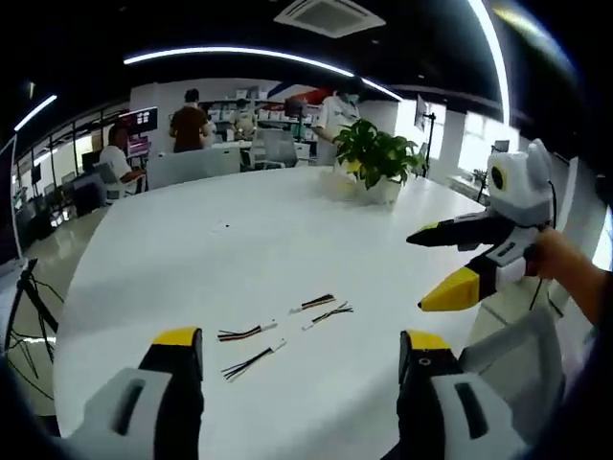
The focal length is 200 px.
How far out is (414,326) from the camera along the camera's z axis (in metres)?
0.29

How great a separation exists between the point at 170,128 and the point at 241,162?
51.42 inches

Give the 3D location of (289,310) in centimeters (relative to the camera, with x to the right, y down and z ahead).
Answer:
(-2.3, 11.6, 31.2)

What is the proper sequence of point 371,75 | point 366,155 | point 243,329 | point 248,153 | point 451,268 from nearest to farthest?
1. point 243,329
2. point 451,268
3. point 366,155
4. point 248,153
5. point 371,75

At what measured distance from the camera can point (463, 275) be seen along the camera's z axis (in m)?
0.12

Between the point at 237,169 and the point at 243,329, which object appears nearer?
the point at 243,329

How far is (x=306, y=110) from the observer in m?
4.21

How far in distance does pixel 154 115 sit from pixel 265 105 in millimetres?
3708

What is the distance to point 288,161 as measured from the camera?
236.5 cm

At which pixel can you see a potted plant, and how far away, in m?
(374, 153), 0.665 m

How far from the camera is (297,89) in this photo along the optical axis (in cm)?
499.1

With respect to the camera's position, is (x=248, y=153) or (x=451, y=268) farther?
(x=248, y=153)

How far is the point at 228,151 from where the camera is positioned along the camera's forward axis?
8.614 feet

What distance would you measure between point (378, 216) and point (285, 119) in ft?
18.33

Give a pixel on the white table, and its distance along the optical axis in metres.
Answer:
(239, 230), 0.516 metres

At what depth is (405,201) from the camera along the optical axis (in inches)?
34.24

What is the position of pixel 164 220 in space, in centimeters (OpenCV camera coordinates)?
(-44.9, -5.5, 53.3)

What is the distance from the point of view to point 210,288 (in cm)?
33.0

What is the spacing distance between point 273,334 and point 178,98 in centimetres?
601.6
